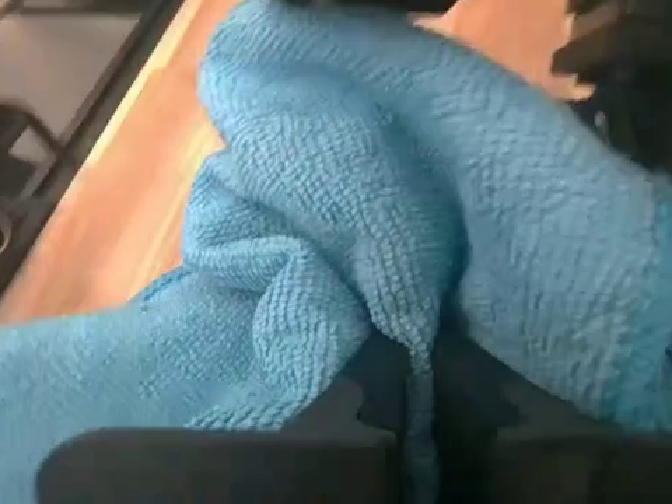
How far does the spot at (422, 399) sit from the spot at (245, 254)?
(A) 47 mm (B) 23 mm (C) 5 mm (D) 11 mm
A
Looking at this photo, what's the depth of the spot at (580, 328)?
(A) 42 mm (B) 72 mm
B
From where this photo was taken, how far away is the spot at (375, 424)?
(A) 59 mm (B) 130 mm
A
